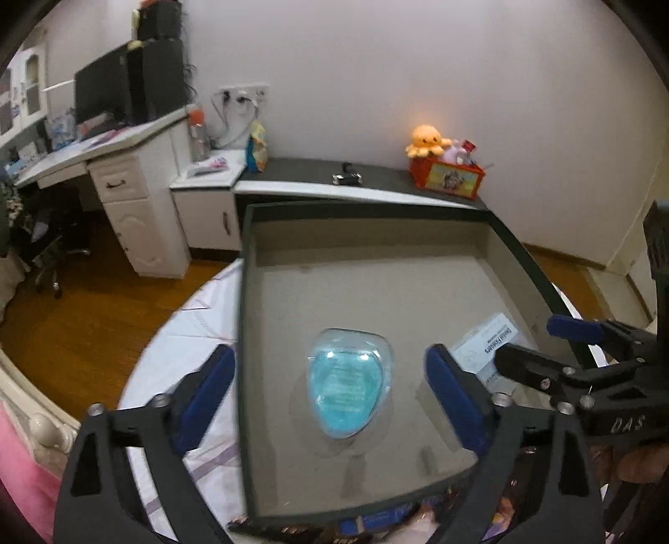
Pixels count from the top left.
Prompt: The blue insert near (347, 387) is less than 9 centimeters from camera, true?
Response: No.

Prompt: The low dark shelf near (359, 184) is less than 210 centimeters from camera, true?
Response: Yes.

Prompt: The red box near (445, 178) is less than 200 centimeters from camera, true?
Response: Yes.

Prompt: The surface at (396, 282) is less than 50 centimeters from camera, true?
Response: Yes.

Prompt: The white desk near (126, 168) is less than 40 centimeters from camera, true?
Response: No.

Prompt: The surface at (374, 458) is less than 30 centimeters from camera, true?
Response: Yes.

